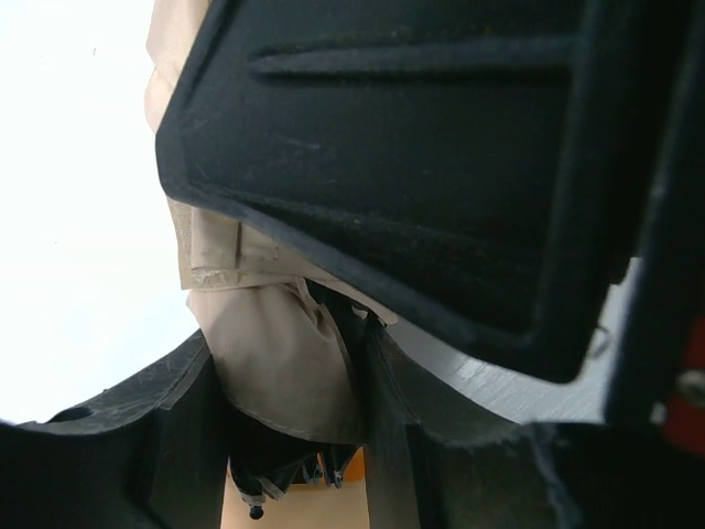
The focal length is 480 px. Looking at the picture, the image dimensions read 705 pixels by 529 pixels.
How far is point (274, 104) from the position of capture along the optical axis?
6.3cm

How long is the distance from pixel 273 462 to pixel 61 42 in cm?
16.0

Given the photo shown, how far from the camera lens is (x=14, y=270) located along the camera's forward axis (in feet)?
0.59

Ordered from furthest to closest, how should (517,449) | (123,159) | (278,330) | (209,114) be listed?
1. (123,159)
2. (278,330)
3. (209,114)
4. (517,449)

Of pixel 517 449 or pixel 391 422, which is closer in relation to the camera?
pixel 517 449

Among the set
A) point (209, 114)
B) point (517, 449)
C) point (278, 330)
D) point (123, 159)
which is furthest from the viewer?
point (123, 159)

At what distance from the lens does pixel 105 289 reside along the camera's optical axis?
175 millimetres

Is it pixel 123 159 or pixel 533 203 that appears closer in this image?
pixel 533 203

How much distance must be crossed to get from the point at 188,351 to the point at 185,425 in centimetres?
3.0

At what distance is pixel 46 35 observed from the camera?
0.532ft

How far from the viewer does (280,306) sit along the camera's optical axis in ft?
0.33

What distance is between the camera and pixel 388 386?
0.09m

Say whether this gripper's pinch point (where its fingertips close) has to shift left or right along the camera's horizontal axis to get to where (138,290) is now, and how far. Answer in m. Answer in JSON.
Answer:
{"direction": "left", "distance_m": 0.064}

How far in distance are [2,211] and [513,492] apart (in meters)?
0.20

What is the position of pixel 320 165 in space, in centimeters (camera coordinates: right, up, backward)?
(-0.4, 1.2, -6.1)

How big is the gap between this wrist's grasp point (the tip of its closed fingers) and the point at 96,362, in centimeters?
9.3

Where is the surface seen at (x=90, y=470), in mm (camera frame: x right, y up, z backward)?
(-26, -21, -46)

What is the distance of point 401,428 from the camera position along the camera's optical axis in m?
0.08

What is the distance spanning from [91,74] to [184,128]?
11.8 cm

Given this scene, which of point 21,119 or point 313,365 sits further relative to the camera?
point 21,119

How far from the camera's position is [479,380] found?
163 mm

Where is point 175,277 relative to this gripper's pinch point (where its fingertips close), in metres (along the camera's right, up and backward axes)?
(-0.049, 0.014, -0.021)

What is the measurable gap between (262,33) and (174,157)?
27 millimetres

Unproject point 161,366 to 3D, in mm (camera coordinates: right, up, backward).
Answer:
(-40, -21, -96)

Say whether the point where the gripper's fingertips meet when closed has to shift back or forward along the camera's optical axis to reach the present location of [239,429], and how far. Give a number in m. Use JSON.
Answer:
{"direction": "back", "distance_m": 0.036}

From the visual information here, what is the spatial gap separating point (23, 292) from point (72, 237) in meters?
0.03

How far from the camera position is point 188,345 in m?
0.11
